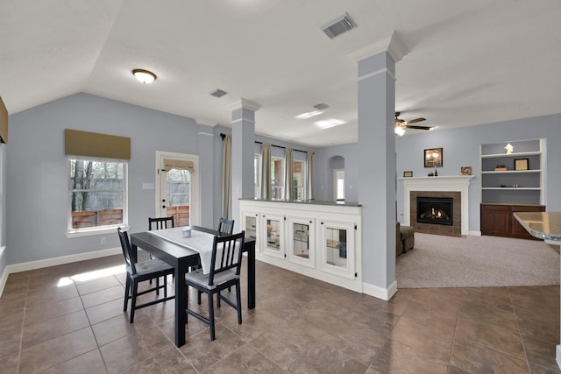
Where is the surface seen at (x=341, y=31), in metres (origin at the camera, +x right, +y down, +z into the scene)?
(0.64, -1.63, 2.51)

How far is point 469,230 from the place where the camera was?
629cm

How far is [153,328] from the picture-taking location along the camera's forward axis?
221 centimetres

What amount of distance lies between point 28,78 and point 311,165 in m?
7.58

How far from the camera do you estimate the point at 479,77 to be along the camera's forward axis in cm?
357

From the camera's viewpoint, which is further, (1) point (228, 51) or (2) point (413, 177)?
(2) point (413, 177)

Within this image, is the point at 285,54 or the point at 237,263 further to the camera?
the point at 285,54

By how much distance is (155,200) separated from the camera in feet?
16.3

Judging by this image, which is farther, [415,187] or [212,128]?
[415,187]

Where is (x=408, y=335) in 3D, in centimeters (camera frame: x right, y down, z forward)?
(110, 129, 207)

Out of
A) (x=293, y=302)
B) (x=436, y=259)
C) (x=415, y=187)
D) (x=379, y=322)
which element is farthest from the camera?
(x=415, y=187)

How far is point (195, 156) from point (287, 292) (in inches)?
154

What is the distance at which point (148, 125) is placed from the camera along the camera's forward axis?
4895 millimetres

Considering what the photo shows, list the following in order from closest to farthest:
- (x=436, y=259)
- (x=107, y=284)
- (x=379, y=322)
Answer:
(x=379, y=322) < (x=107, y=284) < (x=436, y=259)

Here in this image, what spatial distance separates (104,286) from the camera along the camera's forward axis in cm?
309

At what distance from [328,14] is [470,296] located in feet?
11.3

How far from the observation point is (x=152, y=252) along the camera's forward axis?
2318mm

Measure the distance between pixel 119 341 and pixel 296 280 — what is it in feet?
6.68

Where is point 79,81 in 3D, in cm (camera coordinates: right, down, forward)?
(-297, -155, 354)

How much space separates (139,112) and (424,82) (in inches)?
202

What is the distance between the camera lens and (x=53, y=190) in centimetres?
389

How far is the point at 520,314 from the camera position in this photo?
7.87 feet

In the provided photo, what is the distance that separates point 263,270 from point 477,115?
5745mm
